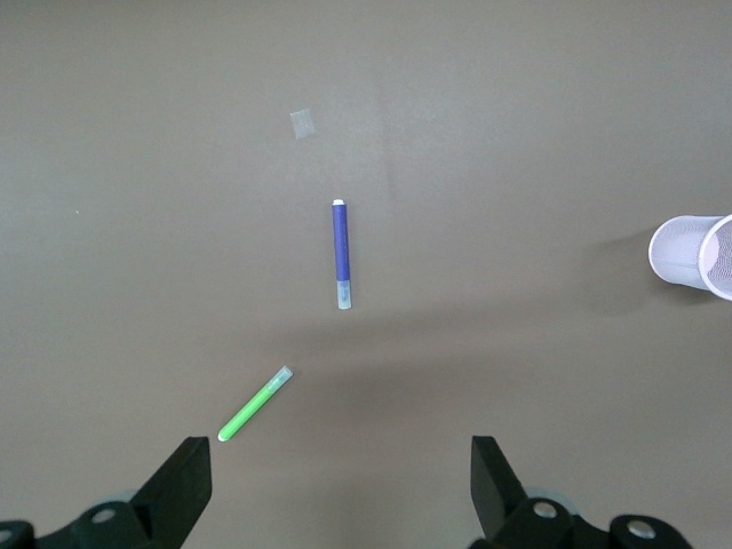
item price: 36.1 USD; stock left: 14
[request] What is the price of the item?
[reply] 36.1 USD
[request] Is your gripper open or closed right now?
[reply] Open
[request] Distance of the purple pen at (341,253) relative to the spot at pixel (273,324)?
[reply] 126mm
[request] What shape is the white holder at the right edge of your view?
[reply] Roughly cylindrical
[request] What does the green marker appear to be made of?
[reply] It seems to be made of plastic.
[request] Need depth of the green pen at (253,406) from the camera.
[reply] 570mm
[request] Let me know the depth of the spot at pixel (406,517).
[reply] 595mm
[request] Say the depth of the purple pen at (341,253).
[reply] 537mm
